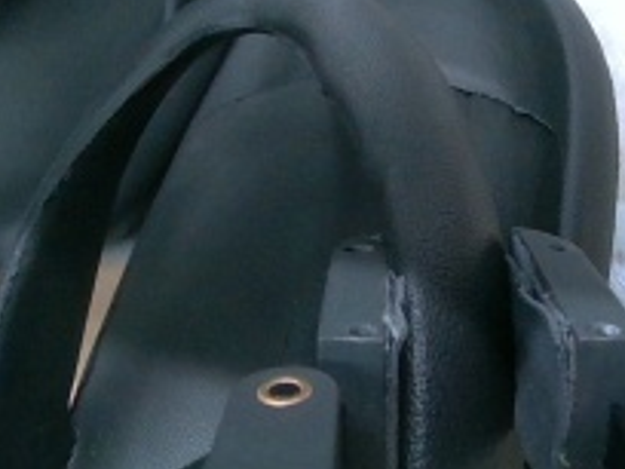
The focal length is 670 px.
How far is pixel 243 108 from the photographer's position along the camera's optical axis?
0.18 metres

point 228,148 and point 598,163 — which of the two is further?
point 228,148

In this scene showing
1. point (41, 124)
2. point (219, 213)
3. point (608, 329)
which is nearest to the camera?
point (608, 329)

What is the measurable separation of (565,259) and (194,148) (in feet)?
0.40

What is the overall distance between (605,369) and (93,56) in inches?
7.25

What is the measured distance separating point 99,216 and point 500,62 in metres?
0.11

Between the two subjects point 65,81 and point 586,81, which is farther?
point 65,81

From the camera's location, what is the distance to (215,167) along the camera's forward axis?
0.593ft

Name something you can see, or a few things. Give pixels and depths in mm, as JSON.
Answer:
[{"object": "black rubber flip-flop sandal", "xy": [255, 206], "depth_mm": 169}]

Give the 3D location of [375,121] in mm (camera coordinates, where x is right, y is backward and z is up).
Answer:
(10, -99, 17)

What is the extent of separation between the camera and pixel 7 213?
18.7cm

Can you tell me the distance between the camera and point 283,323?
14.6 cm

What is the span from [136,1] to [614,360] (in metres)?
0.19

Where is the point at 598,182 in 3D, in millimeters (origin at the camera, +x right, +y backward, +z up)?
(62, -137, 11)

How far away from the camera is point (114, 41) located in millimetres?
212

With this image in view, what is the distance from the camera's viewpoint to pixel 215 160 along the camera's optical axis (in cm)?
18.2

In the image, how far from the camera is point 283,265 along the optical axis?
6.14 inches

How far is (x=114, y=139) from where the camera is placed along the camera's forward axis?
0.563 ft
